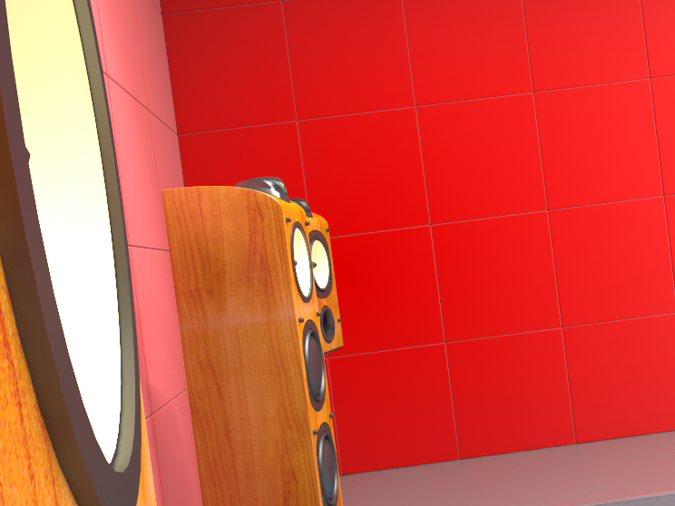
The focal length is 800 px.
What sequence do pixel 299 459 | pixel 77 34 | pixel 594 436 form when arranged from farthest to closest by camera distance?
pixel 594 436, pixel 299 459, pixel 77 34

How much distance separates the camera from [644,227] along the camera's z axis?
3.37 metres

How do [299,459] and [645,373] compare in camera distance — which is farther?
[645,373]

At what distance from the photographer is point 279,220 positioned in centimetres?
151

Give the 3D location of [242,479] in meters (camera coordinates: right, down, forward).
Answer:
(-0.18, 0.43, 1.52)

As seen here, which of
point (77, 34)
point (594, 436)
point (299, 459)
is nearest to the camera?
point (77, 34)

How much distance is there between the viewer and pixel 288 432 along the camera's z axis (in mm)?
1505

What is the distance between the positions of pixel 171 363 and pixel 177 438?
25 cm

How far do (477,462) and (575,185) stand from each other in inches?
48.5

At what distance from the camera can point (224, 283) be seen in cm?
153

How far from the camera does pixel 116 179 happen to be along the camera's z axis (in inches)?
9.8

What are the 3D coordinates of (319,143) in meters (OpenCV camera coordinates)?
(-0.07, -0.46, 3.39)

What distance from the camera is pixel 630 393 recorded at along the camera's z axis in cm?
335

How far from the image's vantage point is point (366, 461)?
3.35 metres

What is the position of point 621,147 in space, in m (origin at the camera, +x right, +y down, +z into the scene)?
(1.20, -0.45, 3.38)

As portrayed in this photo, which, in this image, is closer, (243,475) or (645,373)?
(243,475)

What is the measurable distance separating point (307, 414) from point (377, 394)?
189cm

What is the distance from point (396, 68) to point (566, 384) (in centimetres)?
151

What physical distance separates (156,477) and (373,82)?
1.86 metres

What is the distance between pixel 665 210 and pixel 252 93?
1.81 metres

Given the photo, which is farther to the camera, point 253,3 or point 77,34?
point 253,3

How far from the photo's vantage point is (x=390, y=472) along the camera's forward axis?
3285mm

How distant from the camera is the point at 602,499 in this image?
2.56m
